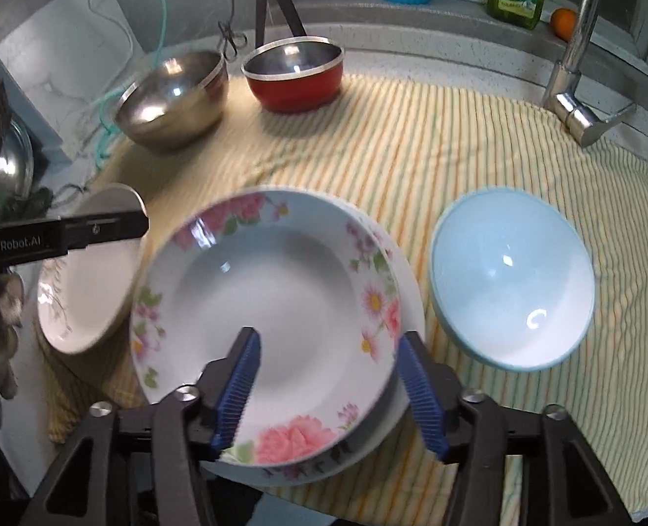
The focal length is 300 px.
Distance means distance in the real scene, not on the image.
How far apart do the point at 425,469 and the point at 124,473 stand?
172 millimetres

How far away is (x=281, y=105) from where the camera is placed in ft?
0.909

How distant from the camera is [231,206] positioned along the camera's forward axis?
206 millimetres

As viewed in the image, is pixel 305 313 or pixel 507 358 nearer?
pixel 507 358

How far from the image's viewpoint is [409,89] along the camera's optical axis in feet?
0.977

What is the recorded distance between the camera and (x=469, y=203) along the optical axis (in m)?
0.162

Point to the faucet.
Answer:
(575, 45)

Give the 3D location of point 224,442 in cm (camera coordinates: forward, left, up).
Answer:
(6.8, 2.7, -4.8)

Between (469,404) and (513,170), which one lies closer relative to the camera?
(469,404)

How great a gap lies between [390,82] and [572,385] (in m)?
0.360

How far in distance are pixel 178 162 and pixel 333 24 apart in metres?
0.338

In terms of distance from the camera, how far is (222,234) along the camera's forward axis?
0.688ft

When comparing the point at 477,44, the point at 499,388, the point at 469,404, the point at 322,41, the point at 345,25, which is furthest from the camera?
the point at 345,25

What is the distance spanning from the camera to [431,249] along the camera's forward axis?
15.1 centimetres

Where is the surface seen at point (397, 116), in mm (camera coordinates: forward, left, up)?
(276, -75, 149)

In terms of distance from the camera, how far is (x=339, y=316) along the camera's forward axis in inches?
7.36

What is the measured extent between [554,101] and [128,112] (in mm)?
505

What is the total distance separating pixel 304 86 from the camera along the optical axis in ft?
0.830
